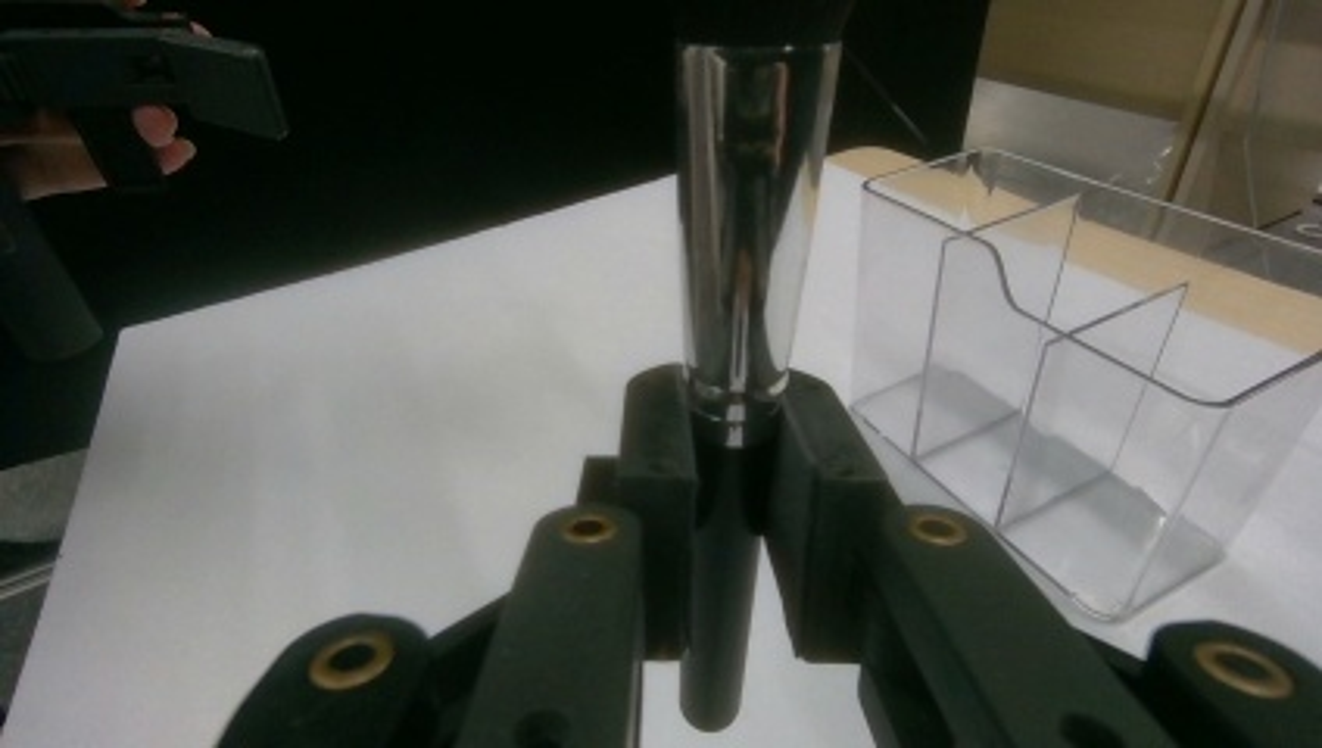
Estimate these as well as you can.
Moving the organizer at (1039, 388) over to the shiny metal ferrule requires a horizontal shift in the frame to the left.
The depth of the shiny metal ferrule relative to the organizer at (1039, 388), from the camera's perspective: closer.
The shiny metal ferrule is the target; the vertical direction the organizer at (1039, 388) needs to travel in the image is up.
